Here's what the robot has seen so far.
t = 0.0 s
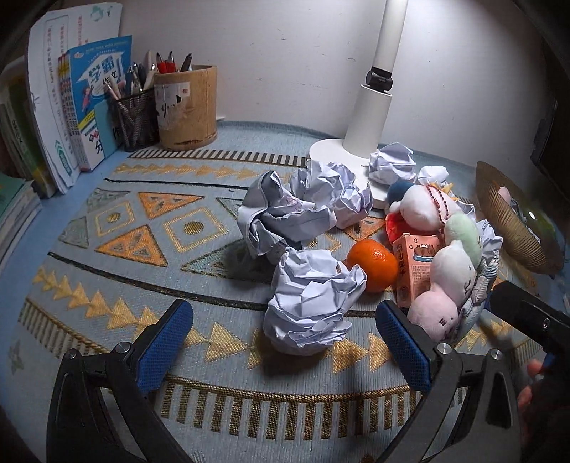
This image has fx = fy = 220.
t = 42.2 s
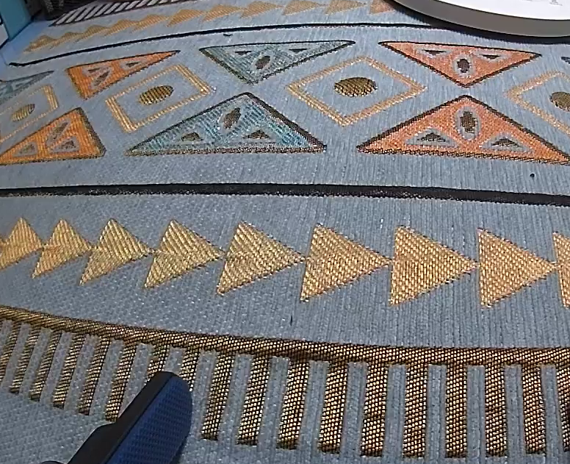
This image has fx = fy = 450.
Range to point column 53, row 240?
16.7cm
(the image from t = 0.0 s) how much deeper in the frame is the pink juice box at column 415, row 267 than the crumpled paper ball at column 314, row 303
4.5cm
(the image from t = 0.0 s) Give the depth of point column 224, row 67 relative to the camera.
26.1cm
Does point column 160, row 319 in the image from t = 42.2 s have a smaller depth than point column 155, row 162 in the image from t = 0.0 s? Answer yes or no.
Yes
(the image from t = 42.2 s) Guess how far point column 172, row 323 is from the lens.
13.6cm
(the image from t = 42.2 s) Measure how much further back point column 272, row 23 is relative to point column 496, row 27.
4.2cm
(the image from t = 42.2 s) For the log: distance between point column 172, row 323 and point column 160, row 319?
0.5cm
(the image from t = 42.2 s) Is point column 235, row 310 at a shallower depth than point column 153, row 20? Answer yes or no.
Yes
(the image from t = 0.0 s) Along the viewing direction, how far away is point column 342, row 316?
9.8cm
